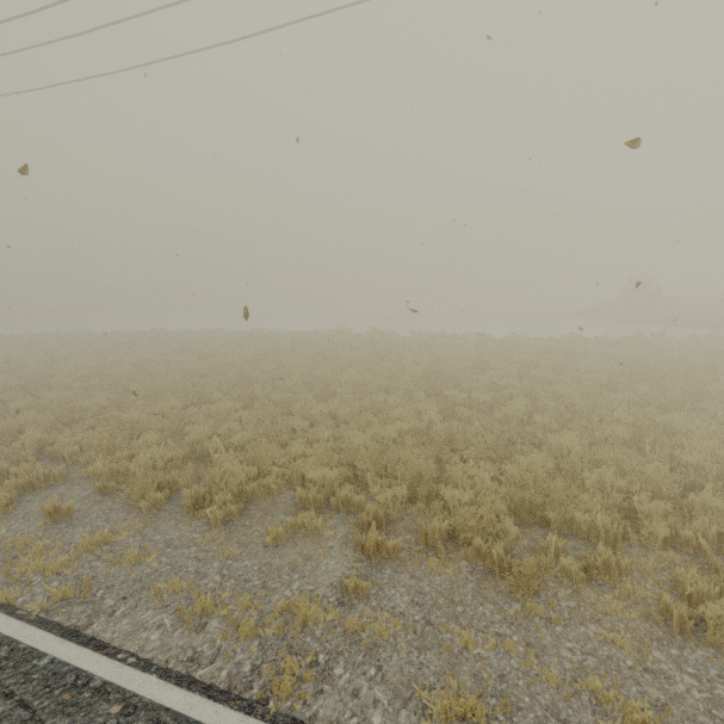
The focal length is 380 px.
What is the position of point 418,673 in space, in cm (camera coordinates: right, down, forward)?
(53, 292, 352)

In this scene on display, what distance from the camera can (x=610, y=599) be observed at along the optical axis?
417 cm

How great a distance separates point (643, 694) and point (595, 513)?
2400mm

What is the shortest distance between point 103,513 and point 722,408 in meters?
12.8

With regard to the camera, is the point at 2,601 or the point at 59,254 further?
the point at 59,254

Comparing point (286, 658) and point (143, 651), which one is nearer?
point (286, 658)

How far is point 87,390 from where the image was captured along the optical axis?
14.1 metres

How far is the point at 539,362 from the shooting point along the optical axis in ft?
45.1

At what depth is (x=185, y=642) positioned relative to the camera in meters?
3.95

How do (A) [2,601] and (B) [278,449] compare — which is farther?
(B) [278,449]

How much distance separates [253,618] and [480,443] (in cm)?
542

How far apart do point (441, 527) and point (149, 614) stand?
364 centimetres

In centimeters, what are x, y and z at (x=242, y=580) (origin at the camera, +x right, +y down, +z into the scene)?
(-149, 275, 477)

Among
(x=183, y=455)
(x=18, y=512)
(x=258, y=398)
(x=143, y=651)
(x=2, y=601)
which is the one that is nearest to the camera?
(x=143, y=651)

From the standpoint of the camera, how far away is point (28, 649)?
3.83 metres

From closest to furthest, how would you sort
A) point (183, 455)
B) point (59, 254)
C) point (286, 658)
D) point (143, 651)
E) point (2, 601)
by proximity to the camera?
point (286, 658)
point (143, 651)
point (2, 601)
point (183, 455)
point (59, 254)

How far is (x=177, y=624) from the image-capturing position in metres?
4.18

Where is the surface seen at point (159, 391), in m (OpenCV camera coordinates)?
(-6.76, 1.02, 12.85)

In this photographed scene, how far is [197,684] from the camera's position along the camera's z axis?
3466 millimetres
